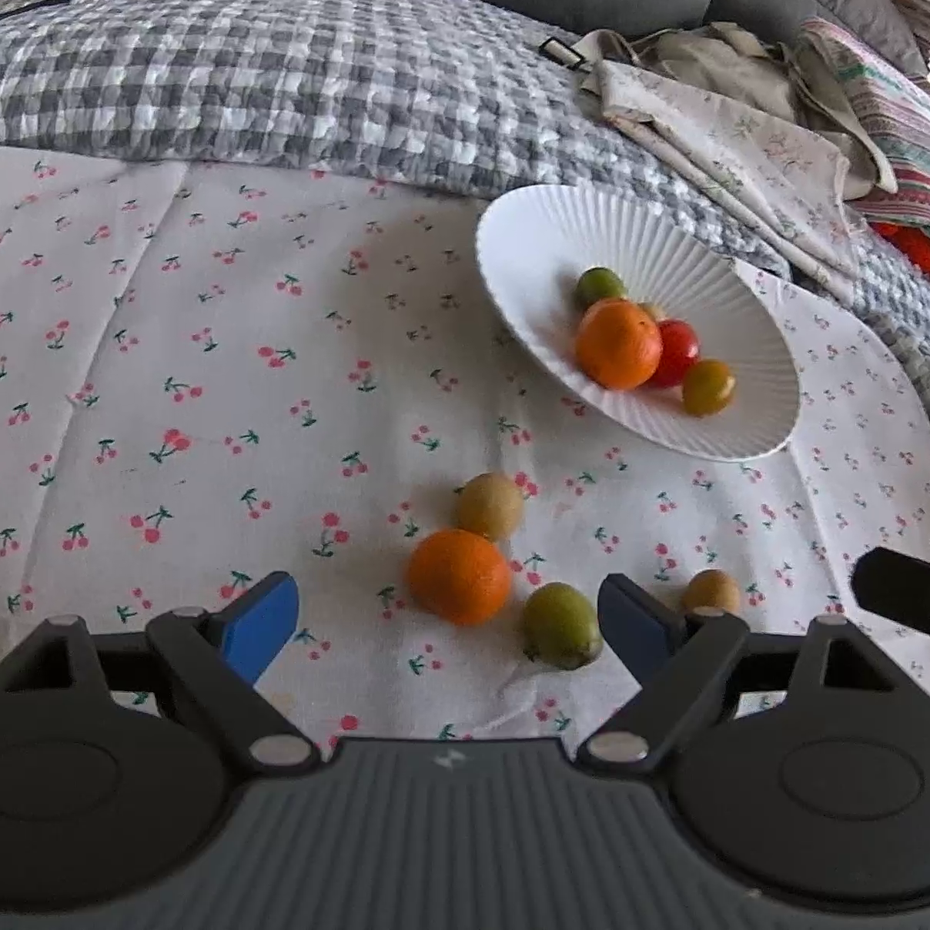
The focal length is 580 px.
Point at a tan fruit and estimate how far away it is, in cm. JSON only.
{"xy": [491, 505], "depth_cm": 22.4}
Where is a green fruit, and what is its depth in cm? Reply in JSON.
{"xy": [560, 624], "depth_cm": 20.4}
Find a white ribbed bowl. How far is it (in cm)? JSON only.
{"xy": [578, 236], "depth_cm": 34.9}
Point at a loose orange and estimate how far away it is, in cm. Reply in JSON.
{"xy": [459, 576], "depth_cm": 19.2}
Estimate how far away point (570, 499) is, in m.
0.26
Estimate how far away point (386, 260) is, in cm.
31.5
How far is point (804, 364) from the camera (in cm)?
39.2
